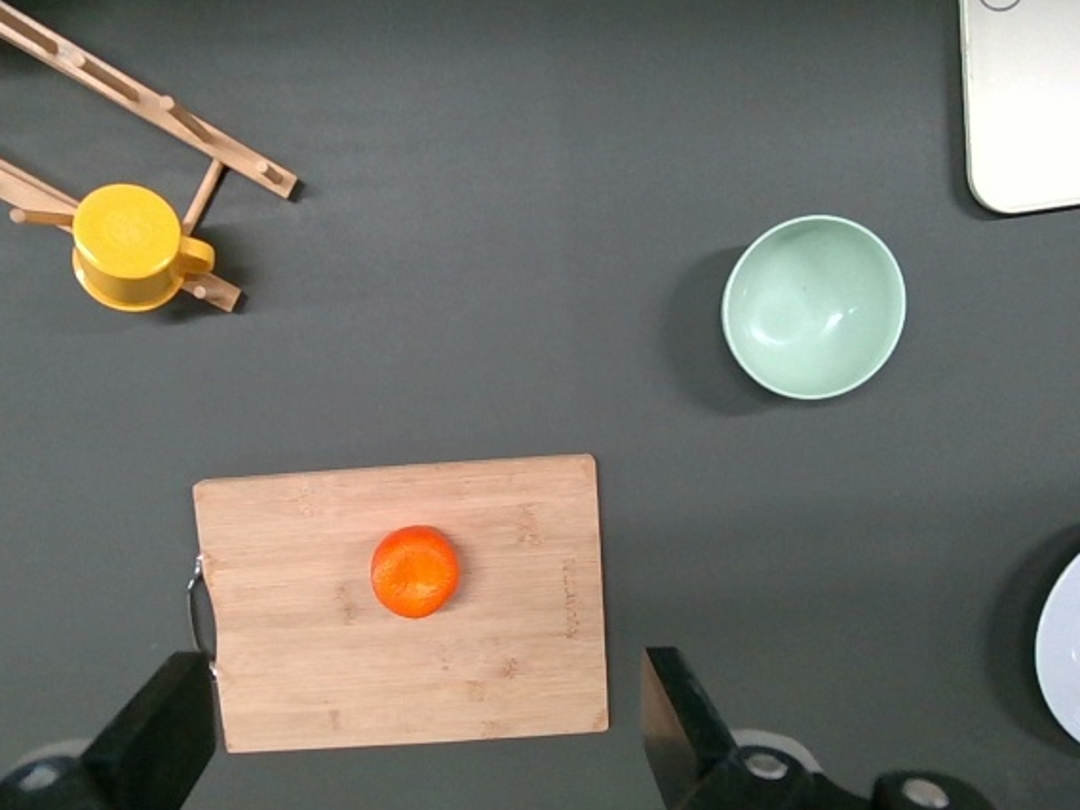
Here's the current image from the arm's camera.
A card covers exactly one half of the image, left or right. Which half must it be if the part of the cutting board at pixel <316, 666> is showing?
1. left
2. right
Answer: 2.
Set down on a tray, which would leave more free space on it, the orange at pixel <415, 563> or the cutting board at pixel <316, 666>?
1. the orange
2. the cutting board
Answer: 1.
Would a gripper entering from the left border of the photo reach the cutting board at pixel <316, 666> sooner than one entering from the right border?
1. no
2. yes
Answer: 2.
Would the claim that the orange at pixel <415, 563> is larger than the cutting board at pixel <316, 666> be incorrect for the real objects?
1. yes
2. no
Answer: 1.
